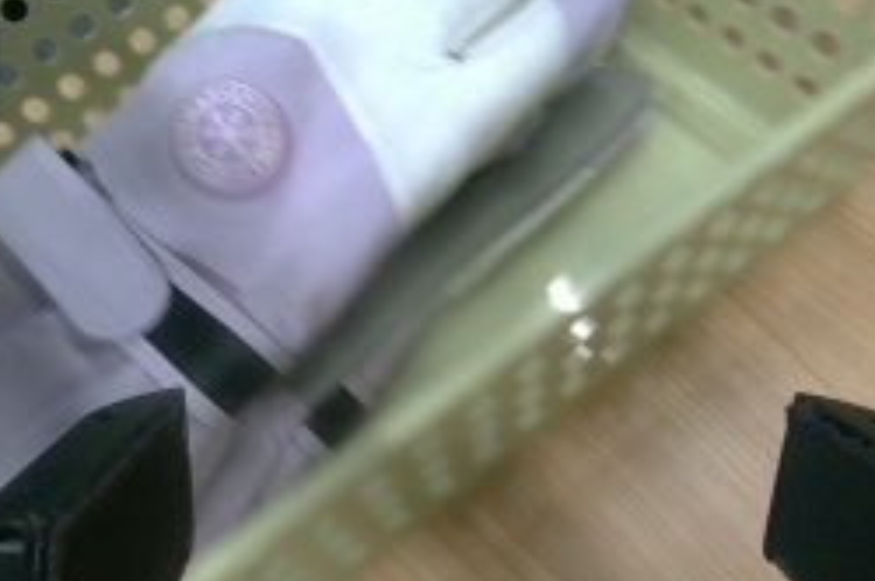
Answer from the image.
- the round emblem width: 0.028 metres.
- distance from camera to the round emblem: 0.189 metres.
